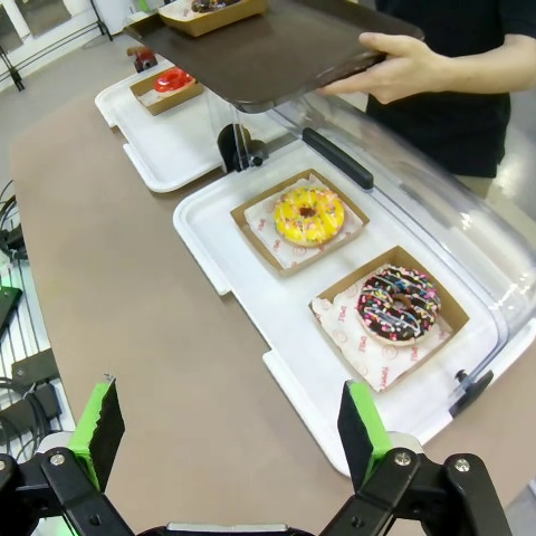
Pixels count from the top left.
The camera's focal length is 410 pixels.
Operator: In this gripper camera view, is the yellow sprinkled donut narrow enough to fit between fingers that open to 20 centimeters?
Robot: Yes.
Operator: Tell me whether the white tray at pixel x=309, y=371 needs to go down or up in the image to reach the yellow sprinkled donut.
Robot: Up.
